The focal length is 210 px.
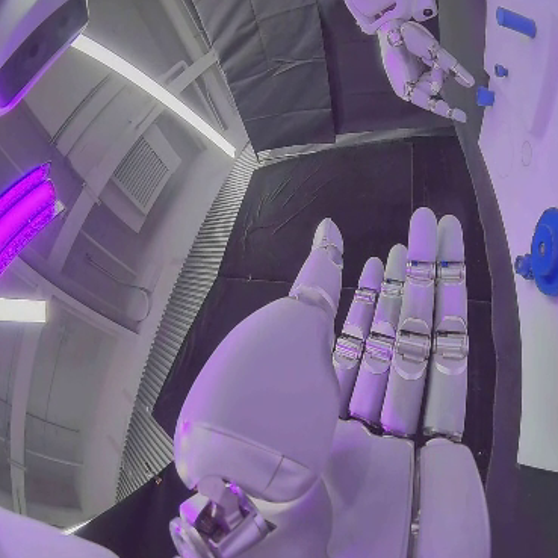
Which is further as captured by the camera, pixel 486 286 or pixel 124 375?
pixel 124 375

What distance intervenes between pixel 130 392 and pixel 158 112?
1.999 metres

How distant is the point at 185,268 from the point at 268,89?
1.256m

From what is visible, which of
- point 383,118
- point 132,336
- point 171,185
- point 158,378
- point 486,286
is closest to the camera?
point 486,286

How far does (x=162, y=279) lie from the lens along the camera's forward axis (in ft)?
5.931

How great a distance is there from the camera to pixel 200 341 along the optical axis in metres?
1.099

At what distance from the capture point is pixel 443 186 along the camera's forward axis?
0.704m

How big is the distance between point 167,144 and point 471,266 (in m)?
2.717

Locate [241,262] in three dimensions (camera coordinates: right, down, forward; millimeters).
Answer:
(-225, -81, 1218)

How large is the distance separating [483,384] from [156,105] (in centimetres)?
262.5

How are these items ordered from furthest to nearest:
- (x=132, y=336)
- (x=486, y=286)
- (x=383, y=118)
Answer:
(x=132, y=336)
(x=383, y=118)
(x=486, y=286)

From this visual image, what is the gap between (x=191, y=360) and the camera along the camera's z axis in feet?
3.468

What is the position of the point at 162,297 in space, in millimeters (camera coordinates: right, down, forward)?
(-1048, 112, 1693)

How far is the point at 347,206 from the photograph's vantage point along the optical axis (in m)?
0.949

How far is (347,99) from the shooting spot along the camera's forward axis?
1002mm

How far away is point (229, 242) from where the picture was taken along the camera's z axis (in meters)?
1.384

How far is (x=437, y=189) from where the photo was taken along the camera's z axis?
28.19 inches

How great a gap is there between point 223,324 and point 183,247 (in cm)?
114.1

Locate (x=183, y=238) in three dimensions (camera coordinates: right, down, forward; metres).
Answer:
(-0.958, -0.336, 1.952)

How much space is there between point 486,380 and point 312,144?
1431mm

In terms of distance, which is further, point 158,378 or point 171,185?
point 171,185

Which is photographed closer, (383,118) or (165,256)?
(383,118)

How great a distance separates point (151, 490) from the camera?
0.643 meters
